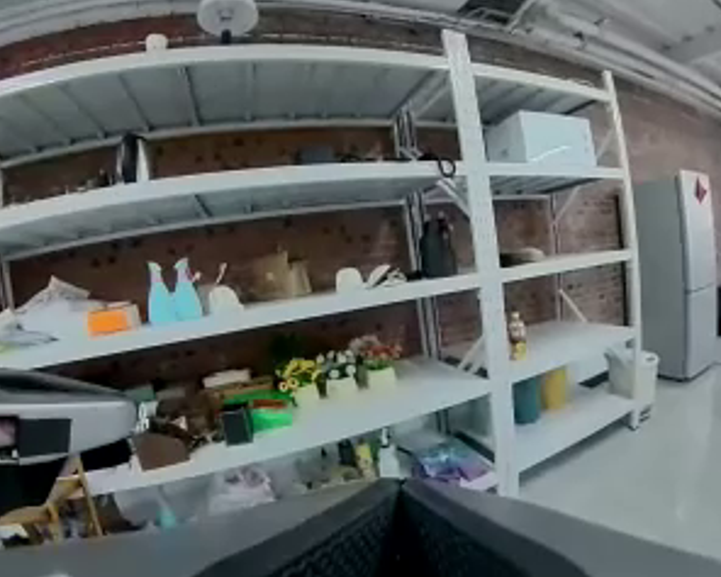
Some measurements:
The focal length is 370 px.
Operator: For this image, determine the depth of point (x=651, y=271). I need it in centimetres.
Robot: 214.1 cm.
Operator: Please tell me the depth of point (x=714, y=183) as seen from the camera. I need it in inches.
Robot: 123.1 in.
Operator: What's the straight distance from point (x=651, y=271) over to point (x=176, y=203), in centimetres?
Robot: 283.3 cm.
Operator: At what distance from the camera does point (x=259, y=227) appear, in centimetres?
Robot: 168.1 cm.
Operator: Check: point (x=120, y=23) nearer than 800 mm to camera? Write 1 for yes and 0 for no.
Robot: 0
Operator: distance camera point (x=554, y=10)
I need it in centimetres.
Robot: 170.4 cm.
